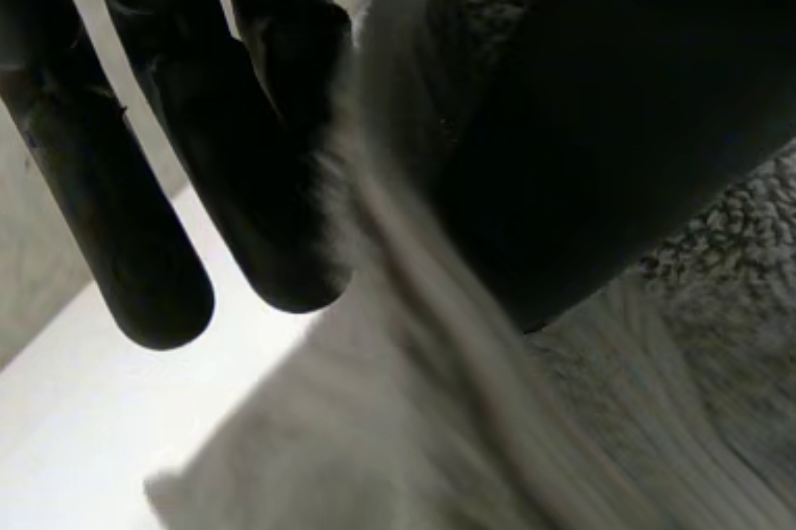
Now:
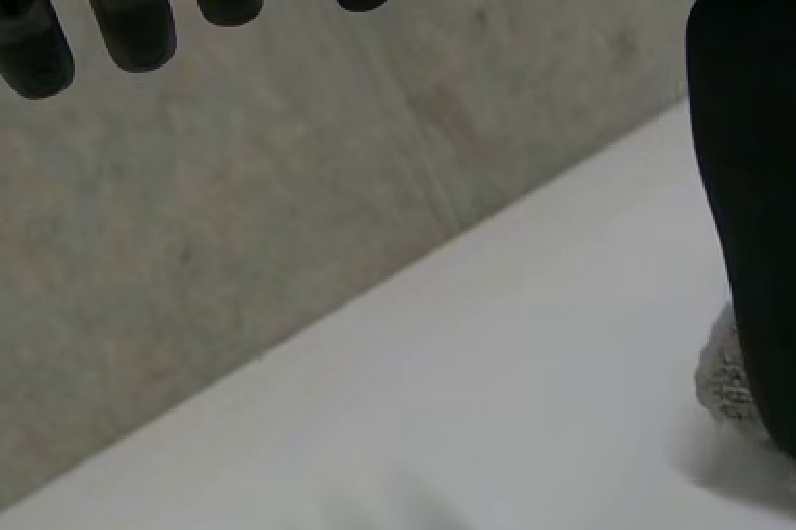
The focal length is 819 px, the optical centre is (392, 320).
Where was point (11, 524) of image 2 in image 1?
out of view
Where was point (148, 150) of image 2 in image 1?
out of view
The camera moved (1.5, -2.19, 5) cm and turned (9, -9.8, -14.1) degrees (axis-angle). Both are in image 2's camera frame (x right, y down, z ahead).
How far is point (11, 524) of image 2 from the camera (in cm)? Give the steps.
In image 1: out of view, so can't triangulate
Depth by eye ≈ 59.2 cm
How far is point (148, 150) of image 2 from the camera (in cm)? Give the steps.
In image 1: out of view, so can't triangulate
Depth by eye ≈ 61.2 cm
